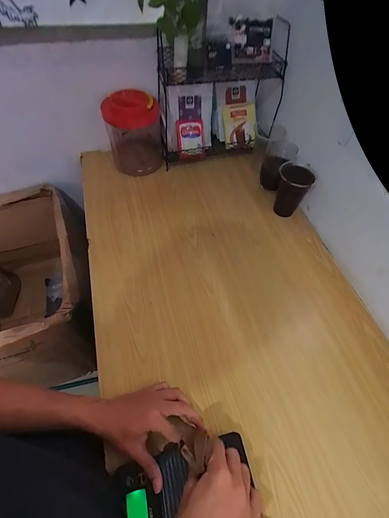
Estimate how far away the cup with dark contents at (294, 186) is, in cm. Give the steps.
Opposite edges: (299, 164), (283, 217)
Physical span ≈ 13.9 cm
Span in pixels = √((299 - 283)² + (217 - 164)²) = 55 px
Focal length ≈ 270 px
Distance = focal length × physical span / span in pixels = 270 × 13.9 / 55 = 68.2 cm
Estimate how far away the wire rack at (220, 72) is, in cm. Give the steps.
Opposite edges: (287, 20), (167, 169)
Physical span ≈ 51.0 cm
Span in pixels = √((287 - 167)² + (169 - 20)²) = 191 px
Distance = focal length × physical span / span in pixels = 270 × 51.0 / 191 = 72.1 cm
